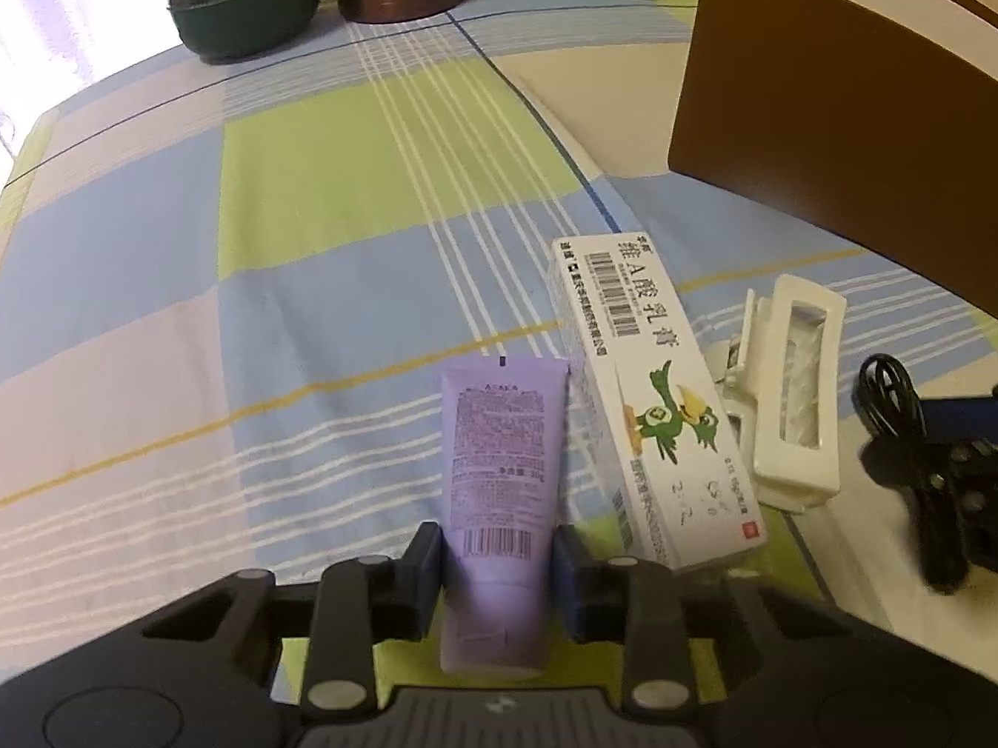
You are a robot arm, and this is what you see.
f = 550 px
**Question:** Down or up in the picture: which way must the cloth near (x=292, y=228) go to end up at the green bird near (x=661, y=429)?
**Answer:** Down

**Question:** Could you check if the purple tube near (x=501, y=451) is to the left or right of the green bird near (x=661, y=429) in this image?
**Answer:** Left

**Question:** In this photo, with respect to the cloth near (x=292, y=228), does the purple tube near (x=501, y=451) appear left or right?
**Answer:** Right

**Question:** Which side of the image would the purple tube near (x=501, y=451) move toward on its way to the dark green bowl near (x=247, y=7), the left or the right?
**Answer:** Left

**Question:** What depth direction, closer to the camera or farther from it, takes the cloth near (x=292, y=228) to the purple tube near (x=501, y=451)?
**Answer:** Closer

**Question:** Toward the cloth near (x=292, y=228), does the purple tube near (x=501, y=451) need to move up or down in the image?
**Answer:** Up

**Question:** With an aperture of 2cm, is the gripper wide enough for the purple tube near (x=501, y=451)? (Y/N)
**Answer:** N

